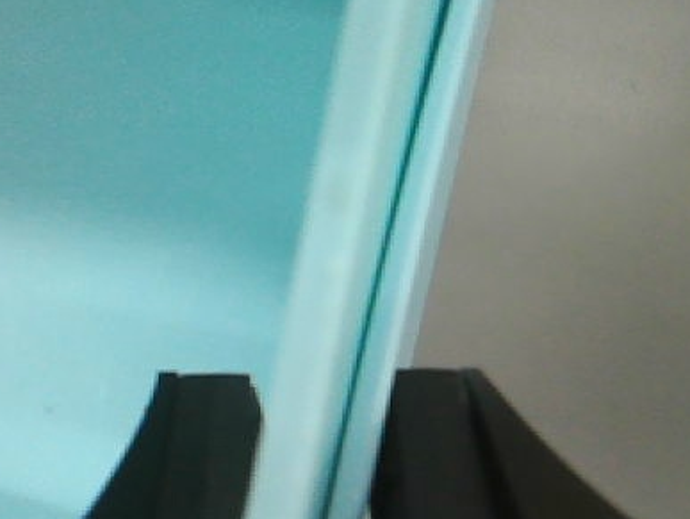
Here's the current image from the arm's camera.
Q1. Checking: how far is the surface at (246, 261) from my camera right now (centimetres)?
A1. Depth: 23.3 centimetres.

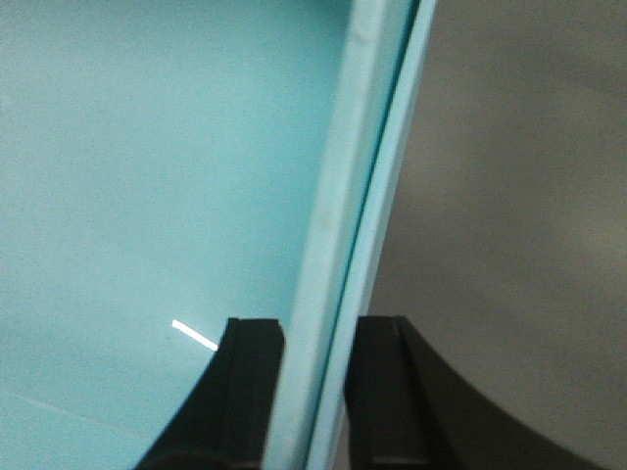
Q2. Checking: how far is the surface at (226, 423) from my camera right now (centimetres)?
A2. Depth: 7.6 centimetres.

